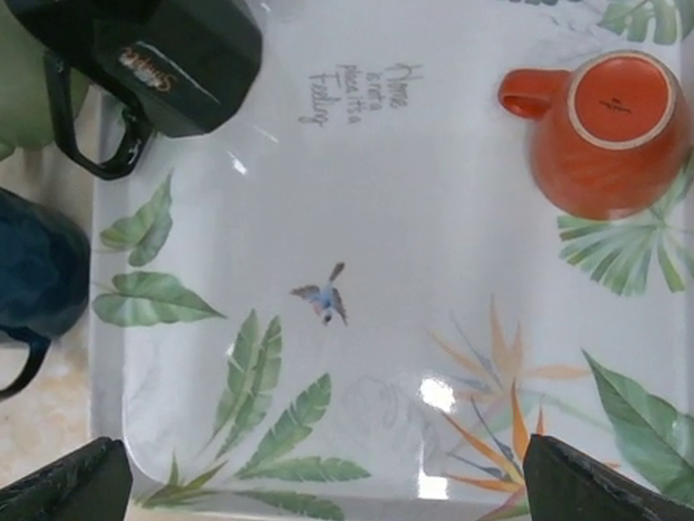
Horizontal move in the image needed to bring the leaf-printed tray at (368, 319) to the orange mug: right.
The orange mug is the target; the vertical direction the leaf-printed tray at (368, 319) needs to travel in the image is up.
